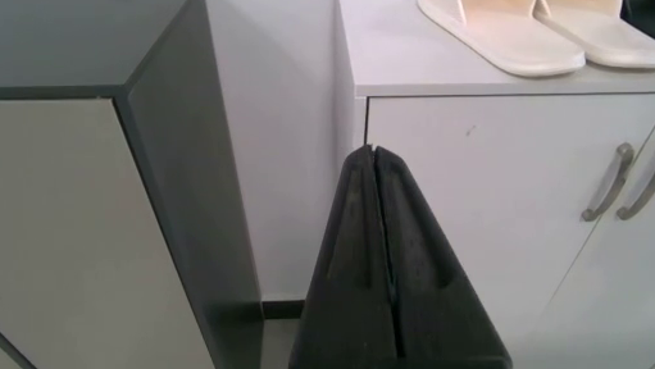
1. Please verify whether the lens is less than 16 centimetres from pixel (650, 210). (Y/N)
N.
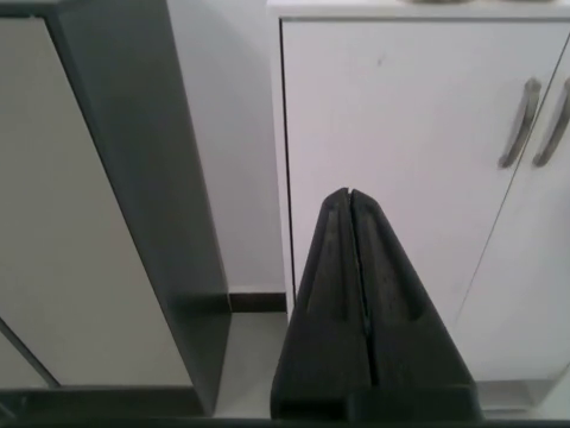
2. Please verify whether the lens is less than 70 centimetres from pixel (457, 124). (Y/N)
Y.
